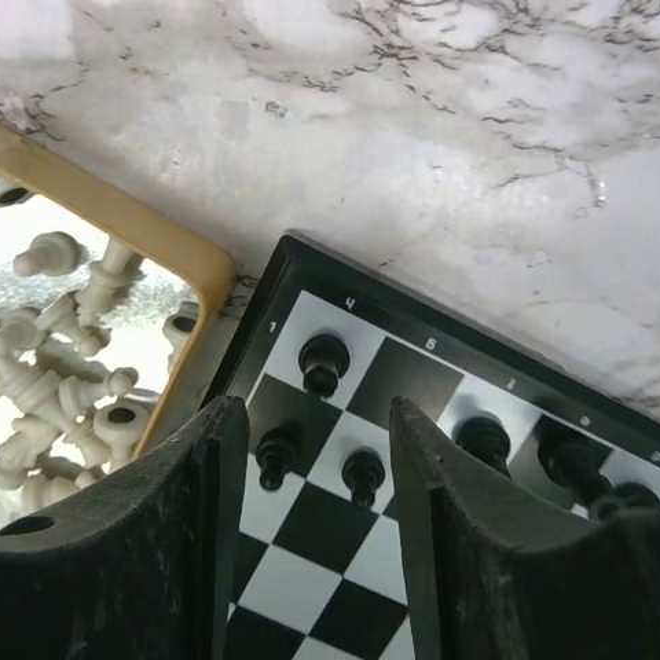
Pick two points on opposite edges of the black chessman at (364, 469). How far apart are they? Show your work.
Actual size ~ 1.8 cm
Endpoints: (352, 497), (373, 451)
Apparent size = sqrt((373 - 352)**2 + (497 - 451)**2) = 51 px
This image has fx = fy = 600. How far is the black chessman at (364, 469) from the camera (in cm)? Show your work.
Distance from the camera = focal length * actual size / apparent size = 600 * 1.8 / 51 = 21.2 cm
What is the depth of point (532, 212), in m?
0.211
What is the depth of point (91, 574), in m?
0.061
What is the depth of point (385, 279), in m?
0.218
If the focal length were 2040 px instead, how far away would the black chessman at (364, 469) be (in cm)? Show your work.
Distance from the camera = focal length * actual size / apparent size = 2040 * 1.8 / 51 = 72.0 cm
